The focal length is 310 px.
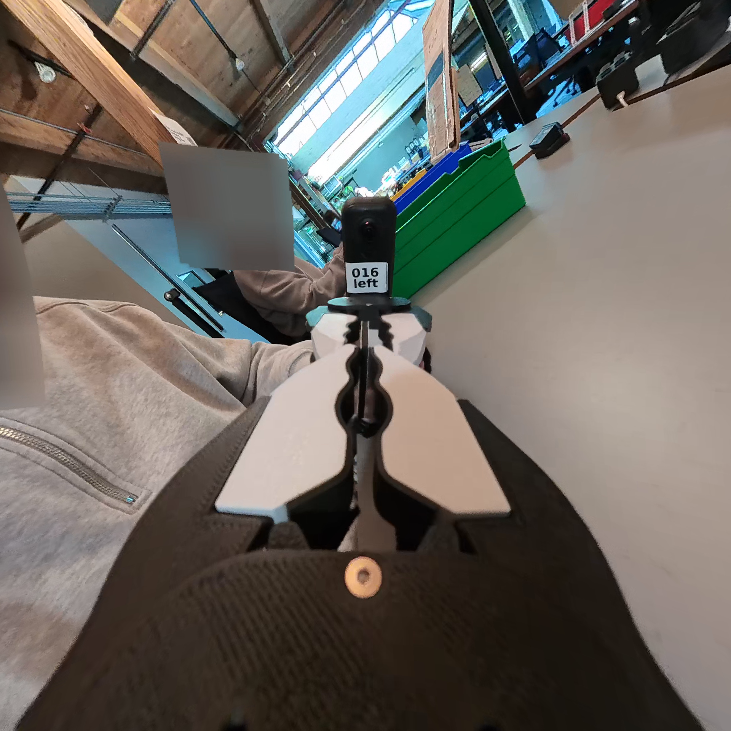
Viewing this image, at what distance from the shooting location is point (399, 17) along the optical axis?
4.979 metres

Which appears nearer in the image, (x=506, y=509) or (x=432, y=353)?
(x=506, y=509)

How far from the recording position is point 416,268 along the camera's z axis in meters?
0.515

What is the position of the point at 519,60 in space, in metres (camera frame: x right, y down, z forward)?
(1.960, -3.878, 3.902)

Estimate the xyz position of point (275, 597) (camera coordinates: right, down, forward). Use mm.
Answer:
(-14, 36, 48)

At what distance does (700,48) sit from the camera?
1.405 feet

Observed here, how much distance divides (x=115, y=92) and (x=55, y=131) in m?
2.626

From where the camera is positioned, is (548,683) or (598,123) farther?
(598,123)

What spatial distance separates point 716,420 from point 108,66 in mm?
2460

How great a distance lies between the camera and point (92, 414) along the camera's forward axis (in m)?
0.260

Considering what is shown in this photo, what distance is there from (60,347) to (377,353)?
1.113ft

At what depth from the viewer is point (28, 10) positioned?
1407 millimetres

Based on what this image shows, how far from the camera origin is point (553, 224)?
0.370 metres

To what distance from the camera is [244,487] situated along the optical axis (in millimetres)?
69

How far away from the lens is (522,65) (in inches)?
152.00

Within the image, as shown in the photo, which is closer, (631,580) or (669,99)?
(631,580)

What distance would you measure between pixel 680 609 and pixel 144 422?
0.364 meters

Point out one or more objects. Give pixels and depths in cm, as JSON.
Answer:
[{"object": "green bin", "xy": [455, 229], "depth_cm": 48.9}, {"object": "table", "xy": [593, 356], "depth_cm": 20.0}]
